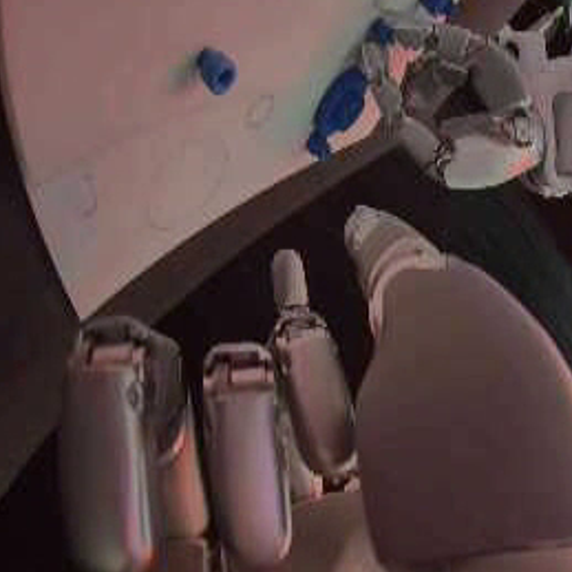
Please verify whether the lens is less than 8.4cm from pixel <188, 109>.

No.

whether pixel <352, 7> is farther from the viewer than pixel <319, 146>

No.

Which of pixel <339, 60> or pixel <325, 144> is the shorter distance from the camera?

Pixel <339, 60>.

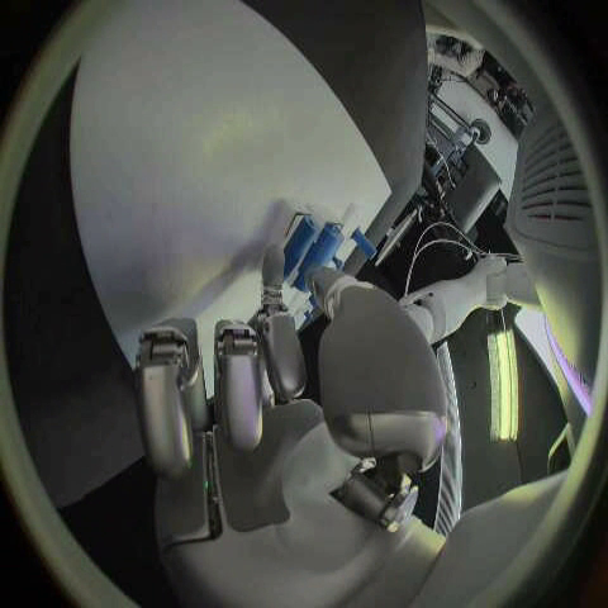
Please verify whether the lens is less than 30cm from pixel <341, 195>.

Yes.

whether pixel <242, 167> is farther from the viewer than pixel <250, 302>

No.

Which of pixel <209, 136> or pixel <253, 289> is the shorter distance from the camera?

Pixel <209, 136>.

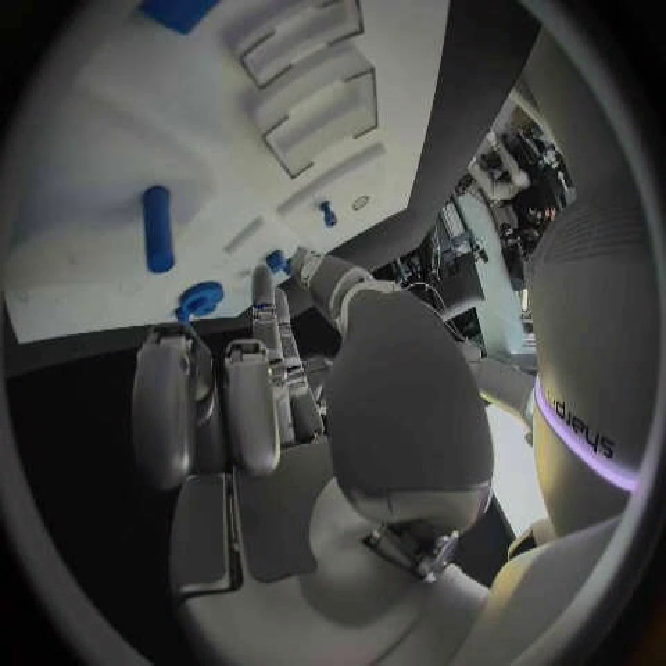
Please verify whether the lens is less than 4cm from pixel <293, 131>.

No.

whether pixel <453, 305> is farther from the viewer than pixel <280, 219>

Yes.

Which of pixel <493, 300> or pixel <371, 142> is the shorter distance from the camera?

Pixel <371, 142>.

